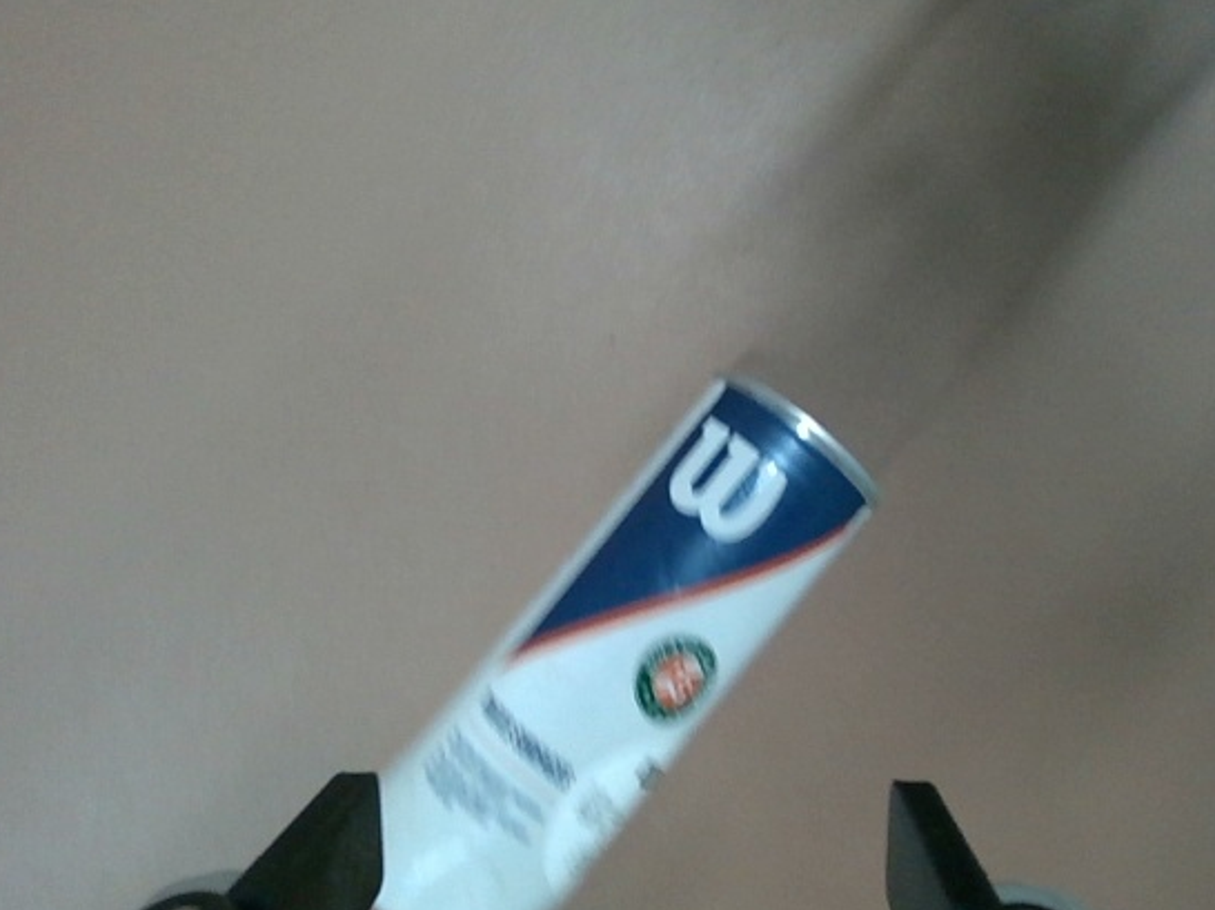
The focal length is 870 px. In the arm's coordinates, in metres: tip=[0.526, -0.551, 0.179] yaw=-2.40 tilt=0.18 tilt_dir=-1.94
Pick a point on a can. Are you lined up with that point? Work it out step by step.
Can: at (552, 744)
Where the gripper would land: (601, 696)
Offset right in the picture ~ -0.015 m
Offset up in the picture ~ -0.015 m
Picture right, in the arm's axes = (cos(yaw), sin(yaw)) = (cos(-2.40), sin(-2.40)) = (-0.737, -0.675)
Picture up, in the arm's axes = (-sin(yaw), cos(yaw)) = (0.675, -0.737)
Move = offset right * picture right + offset up * picture up = -0.015 * (-0.737, -0.675) + (-0.015) * (0.675, -0.737) = (0.001, 0.021) m
Goal = tip + move = (0.526, -0.551) + (0.001, 0.021) = (0.527, -0.530) m
Length of the move = sqrt(0.001**2 + 0.021**2) = 0.021 m
Lined up (within 0.02 m)? 0.021 >= 0.02, so no
